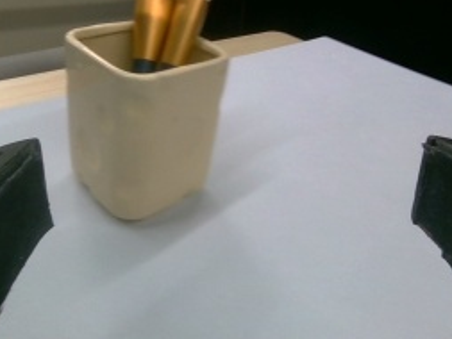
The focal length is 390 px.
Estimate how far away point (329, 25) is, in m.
1.164
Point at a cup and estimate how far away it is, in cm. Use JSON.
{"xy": [142, 115], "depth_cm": 20.8}
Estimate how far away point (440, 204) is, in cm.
8.1
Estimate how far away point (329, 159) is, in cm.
35.0
